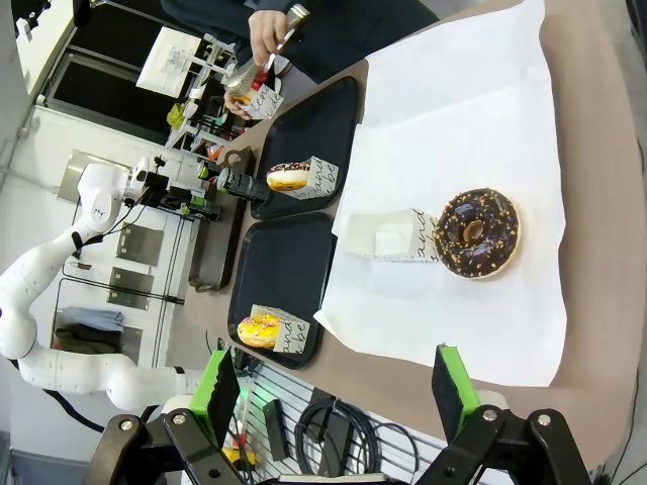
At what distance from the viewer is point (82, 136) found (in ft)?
10.766

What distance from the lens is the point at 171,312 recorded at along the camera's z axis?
3.864m

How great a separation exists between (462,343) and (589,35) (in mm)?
381

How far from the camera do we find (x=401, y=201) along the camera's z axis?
44.6 centimetres

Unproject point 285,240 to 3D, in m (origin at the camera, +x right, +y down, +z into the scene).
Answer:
(-0.073, -0.016, 0.689)

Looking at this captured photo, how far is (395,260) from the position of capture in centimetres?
44.3

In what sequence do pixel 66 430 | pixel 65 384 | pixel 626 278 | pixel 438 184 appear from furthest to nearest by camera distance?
pixel 66 430, pixel 65 384, pixel 438 184, pixel 626 278

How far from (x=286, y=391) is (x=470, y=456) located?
83.5 cm

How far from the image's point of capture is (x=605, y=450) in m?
0.211

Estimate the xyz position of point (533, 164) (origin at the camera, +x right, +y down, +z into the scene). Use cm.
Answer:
(20.9, -8.6, 31.9)

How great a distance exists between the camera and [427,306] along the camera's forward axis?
0.394 meters

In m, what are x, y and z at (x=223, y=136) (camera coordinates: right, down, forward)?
(-0.891, -1.002, 3.068)

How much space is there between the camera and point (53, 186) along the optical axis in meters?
3.123

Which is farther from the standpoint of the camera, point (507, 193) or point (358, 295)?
point (358, 295)

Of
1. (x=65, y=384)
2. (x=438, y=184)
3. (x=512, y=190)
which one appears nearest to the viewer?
(x=512, y=190)

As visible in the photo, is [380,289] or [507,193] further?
[380,289]

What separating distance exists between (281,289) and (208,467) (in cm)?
59.4

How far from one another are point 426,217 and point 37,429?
456.7cm

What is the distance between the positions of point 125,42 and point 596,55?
4.729m

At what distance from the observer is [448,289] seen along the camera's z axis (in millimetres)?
378

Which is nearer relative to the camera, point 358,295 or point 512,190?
point 512,190

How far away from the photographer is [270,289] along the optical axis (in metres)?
0.694

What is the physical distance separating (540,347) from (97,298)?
13.443ft
